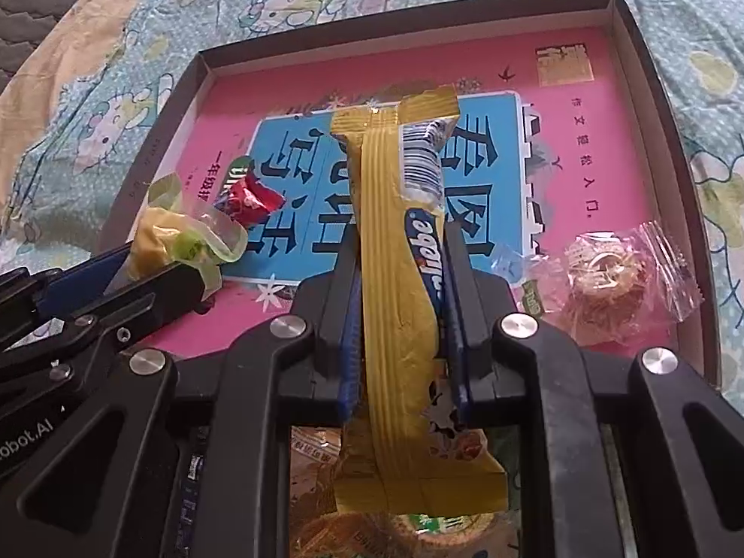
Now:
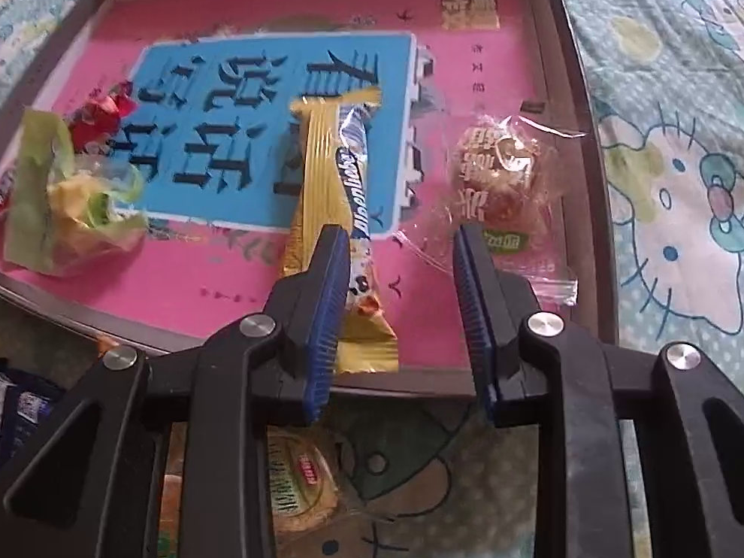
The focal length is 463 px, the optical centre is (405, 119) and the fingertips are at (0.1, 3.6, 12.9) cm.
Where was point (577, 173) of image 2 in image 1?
[677, 212]
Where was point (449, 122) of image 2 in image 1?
[560, 175]
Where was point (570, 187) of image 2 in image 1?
[672, 225]
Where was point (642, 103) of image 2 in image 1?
[725, 136]
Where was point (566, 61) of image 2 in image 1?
[657, 106]
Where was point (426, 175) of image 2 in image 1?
[547, 227]
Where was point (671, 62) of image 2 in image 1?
out of view
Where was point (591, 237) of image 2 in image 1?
[694, 270]
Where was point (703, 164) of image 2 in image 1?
out of view
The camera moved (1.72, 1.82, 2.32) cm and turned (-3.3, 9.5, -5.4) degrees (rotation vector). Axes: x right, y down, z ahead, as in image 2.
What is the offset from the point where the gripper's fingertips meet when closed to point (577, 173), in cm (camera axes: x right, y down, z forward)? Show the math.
Same point in image 1: (677, 212)
Lens distortion: too large to triangulate
Estimated depth ≈ 15.8 cm
Right of the camera ≈ 6.2 cm
Down from the camera ≈ 1.9 cm
Offset = (right, down, depth) - fingertips = (6.2, 1.9, 15.8) - (0.1, 3.6, 12.9) = (6.1, -1.7, 2.9) cm
Would the fingertips close on that exact spot? no
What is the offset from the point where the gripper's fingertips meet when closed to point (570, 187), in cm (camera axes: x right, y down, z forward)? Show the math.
Same point in image 1: (672, 225)
Lens distortion: too large to triangulate
Estimated depth ≈ 16.0 cm
Right of the camera ≈ 6.0 cm
Down from the camera ≈ 2.5 cm
Offset = (right, down, depth) - fingertips = (6.0, 2.5, 16.0) - (0.1, 3.6, 12.9) = (5.9, -1.1, 3.1) cm
Would the fingertips close on that exact spot? no
